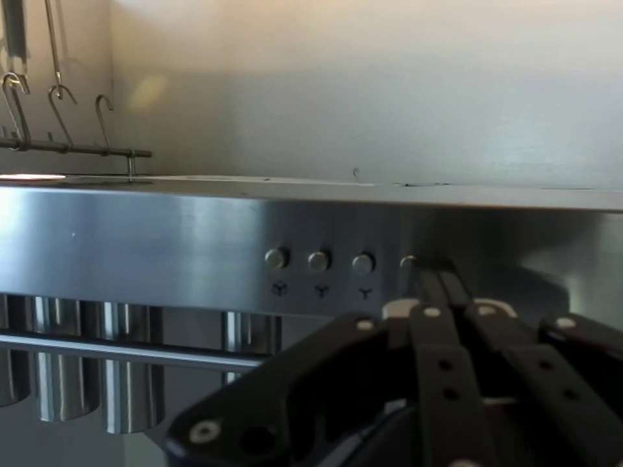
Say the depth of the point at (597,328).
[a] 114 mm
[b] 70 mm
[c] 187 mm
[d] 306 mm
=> a
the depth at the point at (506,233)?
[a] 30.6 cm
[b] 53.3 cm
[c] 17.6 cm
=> c
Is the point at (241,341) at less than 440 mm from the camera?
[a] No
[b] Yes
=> b
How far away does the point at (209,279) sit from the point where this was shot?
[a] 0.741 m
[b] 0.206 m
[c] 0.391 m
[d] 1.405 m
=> b
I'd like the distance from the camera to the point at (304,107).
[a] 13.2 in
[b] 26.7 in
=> b
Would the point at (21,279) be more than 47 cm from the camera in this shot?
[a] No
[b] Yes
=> a
